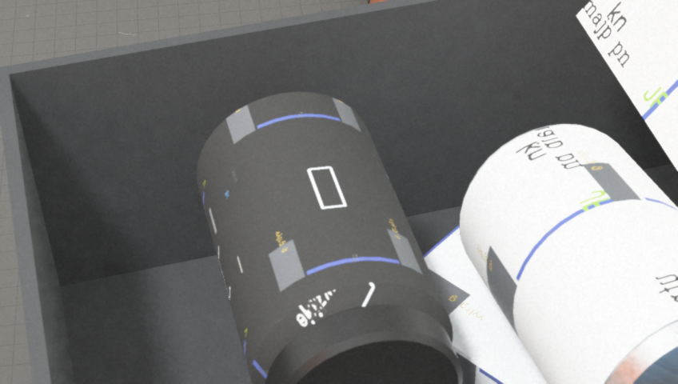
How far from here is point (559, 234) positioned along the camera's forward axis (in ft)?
1.355

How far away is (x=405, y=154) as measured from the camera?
583 millimetres

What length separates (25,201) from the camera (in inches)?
17.84

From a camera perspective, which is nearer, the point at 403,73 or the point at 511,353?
the point at 511,353

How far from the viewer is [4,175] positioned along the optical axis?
639mm

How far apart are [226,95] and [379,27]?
0.066m

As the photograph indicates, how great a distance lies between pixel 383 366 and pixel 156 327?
0.587ft

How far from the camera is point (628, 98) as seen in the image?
595 mm

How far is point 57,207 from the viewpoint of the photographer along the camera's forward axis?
0.553m

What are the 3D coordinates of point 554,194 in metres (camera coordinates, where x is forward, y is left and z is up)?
(0.427, -0.068, -0.001)

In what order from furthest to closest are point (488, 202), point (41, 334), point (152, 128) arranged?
point (152, 128) > point (488, 202) > point (41, 334)

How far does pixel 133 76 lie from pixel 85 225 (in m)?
0.078

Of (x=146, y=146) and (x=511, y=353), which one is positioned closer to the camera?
(x=511, y=353)

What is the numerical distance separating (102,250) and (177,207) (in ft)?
0.124

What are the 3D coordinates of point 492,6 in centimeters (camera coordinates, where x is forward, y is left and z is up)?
(54.0, -6.1, 7.4)

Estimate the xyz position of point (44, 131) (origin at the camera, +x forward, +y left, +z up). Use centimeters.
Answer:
(52.5, 11.4, 2.3)

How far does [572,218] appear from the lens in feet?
1.360

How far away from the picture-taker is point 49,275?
508 mm

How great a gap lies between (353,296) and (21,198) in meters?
0.122

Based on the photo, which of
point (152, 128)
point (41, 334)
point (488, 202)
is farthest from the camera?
point (152, 128)

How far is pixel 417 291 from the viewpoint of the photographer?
0.422 meters

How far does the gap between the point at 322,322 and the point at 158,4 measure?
36.8cm

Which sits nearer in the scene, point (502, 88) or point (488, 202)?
point (488, 202)
